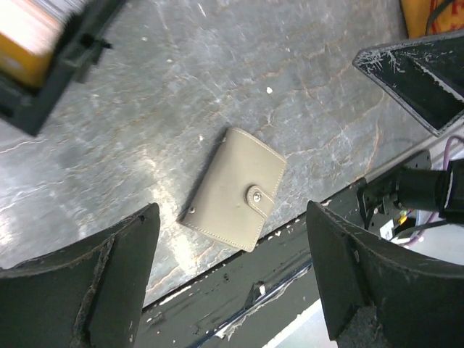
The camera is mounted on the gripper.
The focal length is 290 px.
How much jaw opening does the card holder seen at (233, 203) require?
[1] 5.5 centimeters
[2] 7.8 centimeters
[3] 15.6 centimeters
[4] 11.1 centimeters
[2] 7.8 centimeters
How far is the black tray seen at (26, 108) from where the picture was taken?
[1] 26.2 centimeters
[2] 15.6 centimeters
[2] 15.6 centimeters
